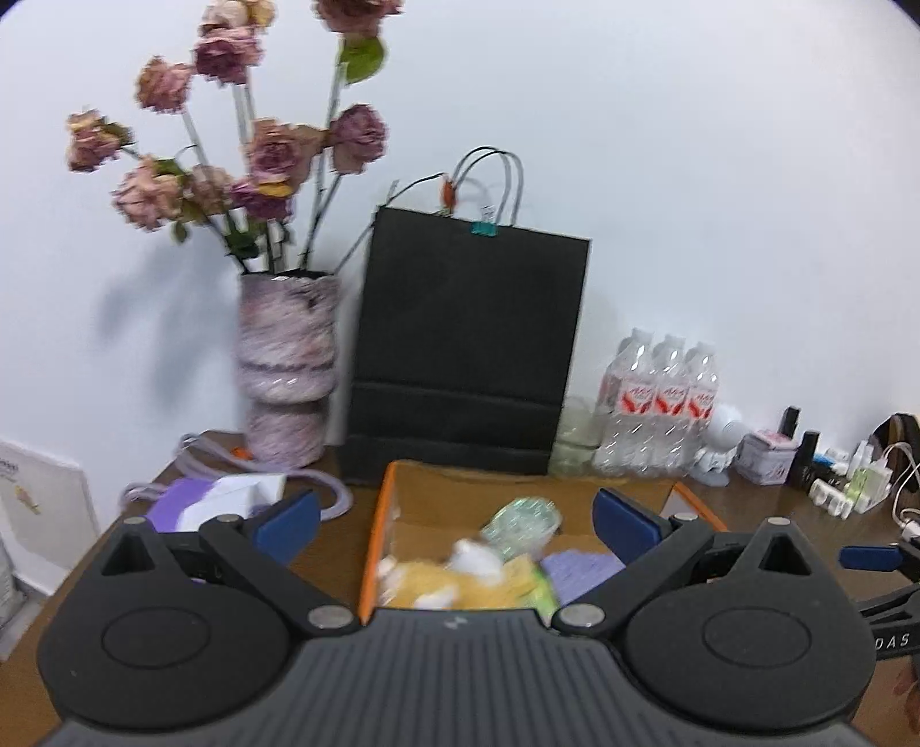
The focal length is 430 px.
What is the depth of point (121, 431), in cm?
57.7
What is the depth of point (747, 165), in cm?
53.6
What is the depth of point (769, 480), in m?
0.624
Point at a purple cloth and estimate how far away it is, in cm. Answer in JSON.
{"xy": [581, 572], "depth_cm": 34.3}
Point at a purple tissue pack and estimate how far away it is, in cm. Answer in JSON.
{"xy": [202, 500], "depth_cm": 26.8}
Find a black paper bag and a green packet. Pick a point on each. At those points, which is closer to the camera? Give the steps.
Black paper bag: pixel (466, 345), depth ≈ 48.0 cm
Green packet: pixel (544, 597), depth ≈ 29.5 cm
Compare the depths: 29.5 < 48.0
Answer: green packet
